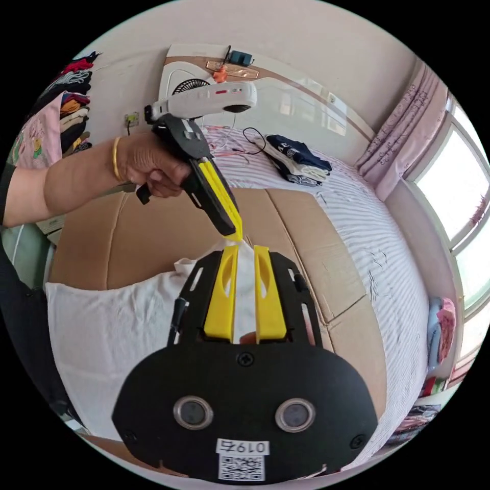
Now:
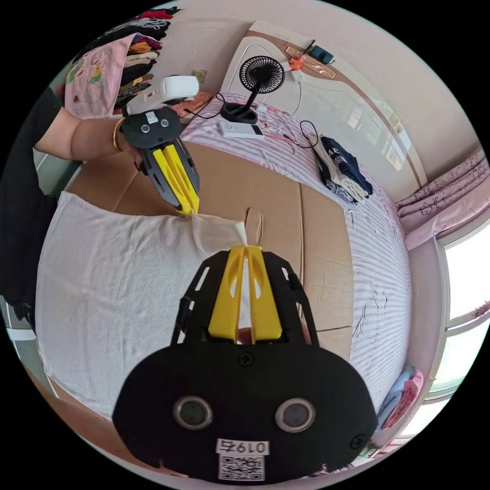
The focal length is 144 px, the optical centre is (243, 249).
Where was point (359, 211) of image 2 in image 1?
[326, 190]
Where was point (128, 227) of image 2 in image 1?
[127, 300]
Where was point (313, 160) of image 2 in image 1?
[267, 162]
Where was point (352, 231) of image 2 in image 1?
[328, 211]
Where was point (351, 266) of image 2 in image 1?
[342, 242]
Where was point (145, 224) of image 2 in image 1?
[142, 290]
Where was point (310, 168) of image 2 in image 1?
[268, 171]
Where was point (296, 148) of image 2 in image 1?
[249, 157]
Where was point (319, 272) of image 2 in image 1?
[318, 262]
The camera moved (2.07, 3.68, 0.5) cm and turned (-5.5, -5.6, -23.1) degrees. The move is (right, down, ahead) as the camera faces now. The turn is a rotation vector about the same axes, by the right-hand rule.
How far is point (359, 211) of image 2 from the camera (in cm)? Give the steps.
In image 1: (326, 190)
Lens distortion: too large to triangulate
Depth ≈ 75.6 cm
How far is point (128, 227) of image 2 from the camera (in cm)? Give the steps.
In image 1: (127, 300)
Lens distortion: too large to triangulate
Depth ≈ 29.6 cm
